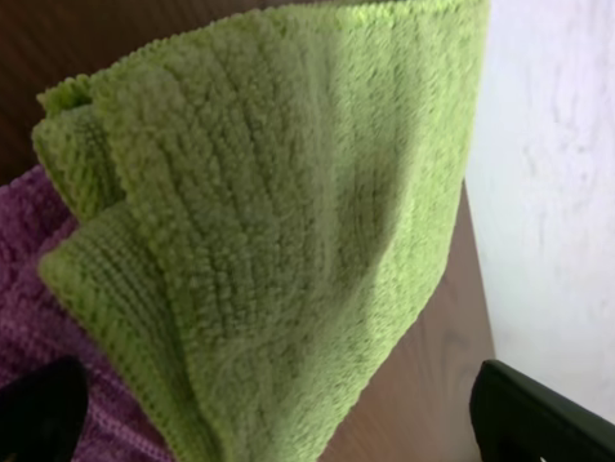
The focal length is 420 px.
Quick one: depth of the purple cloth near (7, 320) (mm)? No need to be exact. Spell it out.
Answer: eighty-seven millimetres
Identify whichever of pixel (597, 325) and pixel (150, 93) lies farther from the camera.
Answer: pixel (597, 325)
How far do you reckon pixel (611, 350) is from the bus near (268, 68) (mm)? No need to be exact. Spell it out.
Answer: no bus in this image
